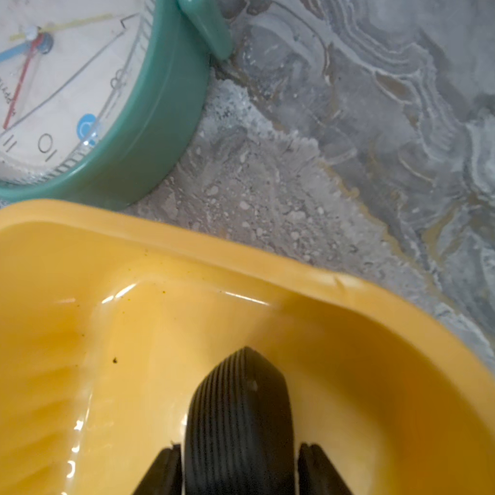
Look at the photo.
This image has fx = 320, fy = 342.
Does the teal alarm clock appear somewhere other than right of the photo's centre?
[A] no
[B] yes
B
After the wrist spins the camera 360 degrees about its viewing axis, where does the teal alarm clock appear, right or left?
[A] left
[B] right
A
